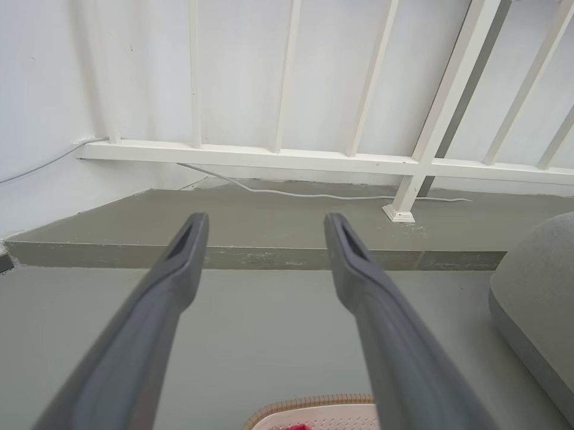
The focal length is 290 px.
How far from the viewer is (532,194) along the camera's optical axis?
3.820 feet

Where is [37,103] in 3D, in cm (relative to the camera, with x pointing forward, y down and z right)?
(49.5, -21.7, -48.0)

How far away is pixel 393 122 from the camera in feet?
3.137

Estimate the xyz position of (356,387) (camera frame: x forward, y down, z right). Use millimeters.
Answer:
(529, 303, 121)

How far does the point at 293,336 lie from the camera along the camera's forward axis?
1.938 feet

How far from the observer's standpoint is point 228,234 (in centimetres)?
70.4

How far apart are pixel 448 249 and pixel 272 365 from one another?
53.9cm

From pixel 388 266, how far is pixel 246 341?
0.414 meters

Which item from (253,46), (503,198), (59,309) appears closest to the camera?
(59,309)

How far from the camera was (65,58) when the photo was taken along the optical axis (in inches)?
19.67

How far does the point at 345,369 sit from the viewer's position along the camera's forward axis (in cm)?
55.4

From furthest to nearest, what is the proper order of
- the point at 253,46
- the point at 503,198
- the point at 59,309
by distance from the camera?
the point at 503,198 → the point at 253,46 → the point at 59,309

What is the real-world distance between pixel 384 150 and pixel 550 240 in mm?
559

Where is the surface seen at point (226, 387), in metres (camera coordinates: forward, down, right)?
(0.489, 0.293, -0.102)

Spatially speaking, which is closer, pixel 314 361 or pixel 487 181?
pixel 314 361

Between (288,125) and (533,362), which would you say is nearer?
(533,362)

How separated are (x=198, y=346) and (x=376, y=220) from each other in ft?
1.876

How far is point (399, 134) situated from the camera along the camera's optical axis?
98.7 centimetres

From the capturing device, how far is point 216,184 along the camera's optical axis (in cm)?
88.7

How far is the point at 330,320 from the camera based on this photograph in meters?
0.637

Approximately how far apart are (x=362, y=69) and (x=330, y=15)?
172 millimetres

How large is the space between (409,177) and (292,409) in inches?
25.05
